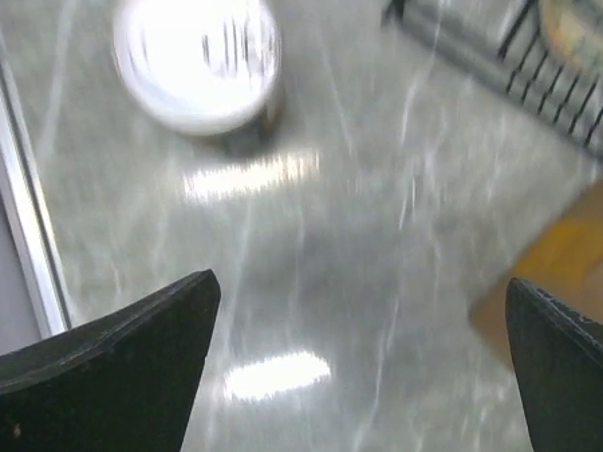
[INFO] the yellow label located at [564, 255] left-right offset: right 12 cm
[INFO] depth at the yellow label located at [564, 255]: 32 cm
